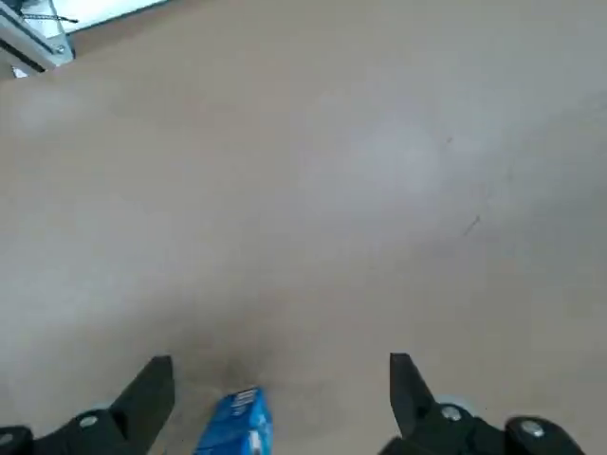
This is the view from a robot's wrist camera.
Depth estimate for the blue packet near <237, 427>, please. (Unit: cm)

38

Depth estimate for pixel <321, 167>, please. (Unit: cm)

48

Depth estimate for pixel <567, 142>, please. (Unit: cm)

50

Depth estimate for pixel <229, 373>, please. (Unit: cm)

47

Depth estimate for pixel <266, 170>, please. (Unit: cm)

48

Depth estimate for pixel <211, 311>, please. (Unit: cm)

48

